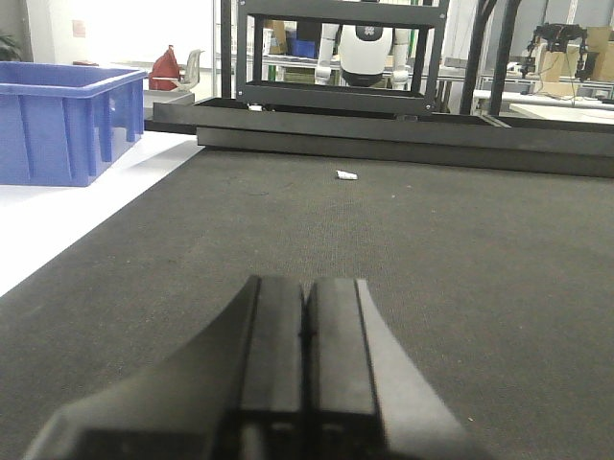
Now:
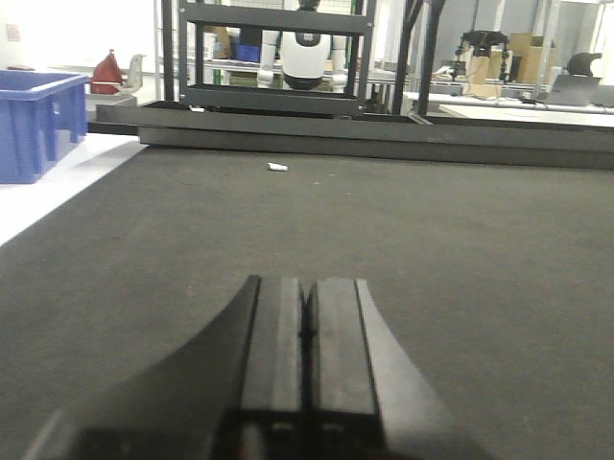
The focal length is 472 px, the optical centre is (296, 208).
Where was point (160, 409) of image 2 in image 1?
on the gripper
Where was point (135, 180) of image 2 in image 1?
[192, 187]
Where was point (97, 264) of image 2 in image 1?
[148, 292]
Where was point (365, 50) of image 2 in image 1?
[435, 44]
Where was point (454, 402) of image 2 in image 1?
out of view
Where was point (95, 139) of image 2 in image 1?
[152, 138]
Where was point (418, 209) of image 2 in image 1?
[517, 232]
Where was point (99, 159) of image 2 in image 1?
[155, 160]
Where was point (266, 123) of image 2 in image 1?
[331, 124]
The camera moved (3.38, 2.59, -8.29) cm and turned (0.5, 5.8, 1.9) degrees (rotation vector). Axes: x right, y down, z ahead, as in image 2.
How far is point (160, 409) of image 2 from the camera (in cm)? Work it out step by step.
Same point in image 1: it moves with the camera, so can't triangulate
Depth ~ 6.6 cm
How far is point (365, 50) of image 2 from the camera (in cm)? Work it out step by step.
Same point in image 1: (435, 44)
Lens distortion: small
Corrected for the turn = (435, 44) rotated by (-0.5, -5.8, -1.9) degrees = (379, 49)
Parallax in x = 379 - 365 = 14 px
Pixels from centre = 379 - 296 = 83 px
Depth = (focal length * move right - pixels from centre * move ahead) / parallax = (472 * 3.38 - 83 * (-8.29)) / 14 = (1595.36 - (-688.07)) / 14 = 2283.43 / 14 = 163.1 cm
